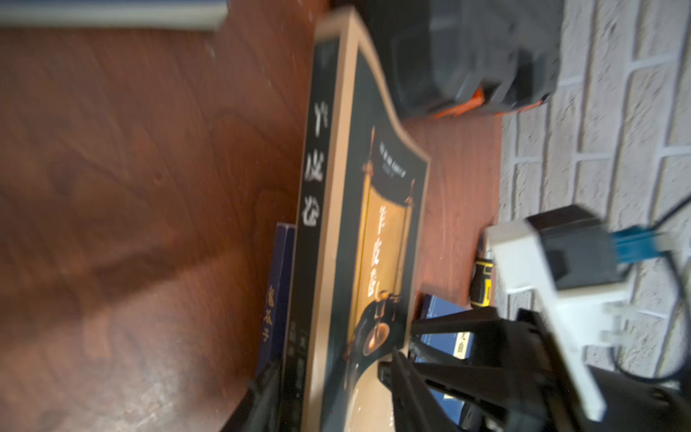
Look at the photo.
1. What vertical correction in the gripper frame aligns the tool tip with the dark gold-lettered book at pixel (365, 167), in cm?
6.3 up
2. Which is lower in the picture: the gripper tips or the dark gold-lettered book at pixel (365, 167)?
the gripper tips
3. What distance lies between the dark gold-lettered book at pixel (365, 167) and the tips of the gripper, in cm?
7.0
